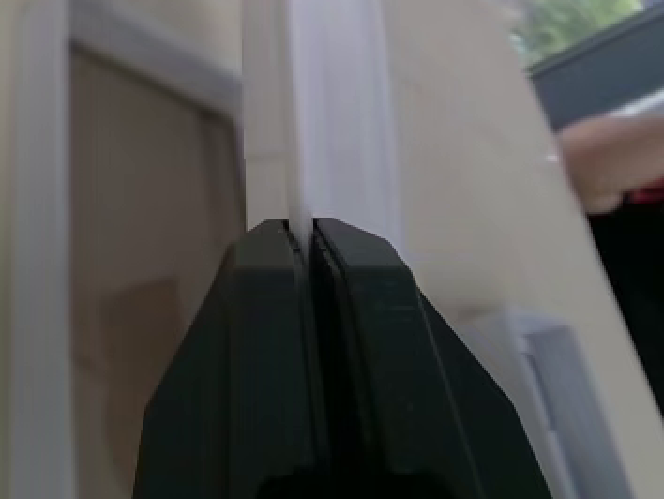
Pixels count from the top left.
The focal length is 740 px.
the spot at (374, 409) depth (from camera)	6 cm
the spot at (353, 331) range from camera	7 cm
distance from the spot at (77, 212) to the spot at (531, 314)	29 cm
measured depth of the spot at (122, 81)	20 cm
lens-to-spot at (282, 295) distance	8 cm
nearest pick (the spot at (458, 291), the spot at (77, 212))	the spot at (77, 212)
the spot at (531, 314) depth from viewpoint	41 cm
